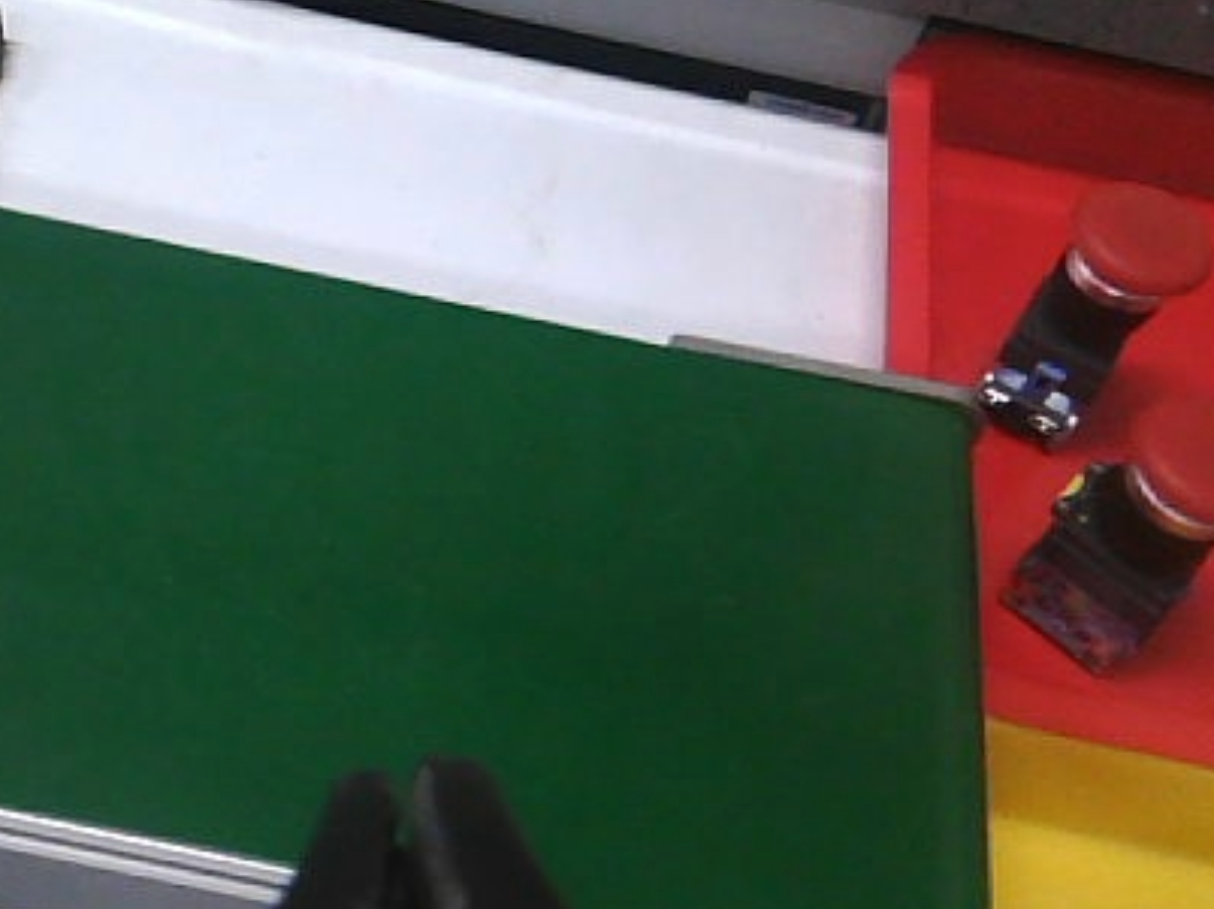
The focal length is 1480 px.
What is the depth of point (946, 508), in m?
0.349
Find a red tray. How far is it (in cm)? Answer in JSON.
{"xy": [1007, 128], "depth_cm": 50.3}
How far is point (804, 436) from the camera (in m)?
0.356
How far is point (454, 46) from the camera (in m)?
0.520
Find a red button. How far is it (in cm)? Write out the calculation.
Pixel: (1143, 240)
Edges: (1073, 240), (1209, 240)
Size in pixels = 1209 − 1073 = 136 px
Actual size ≈ 3.5 cm
Distance = focal length × actual size / size in pixels = 1480 × 3.5 / 136 = 38.1 cm
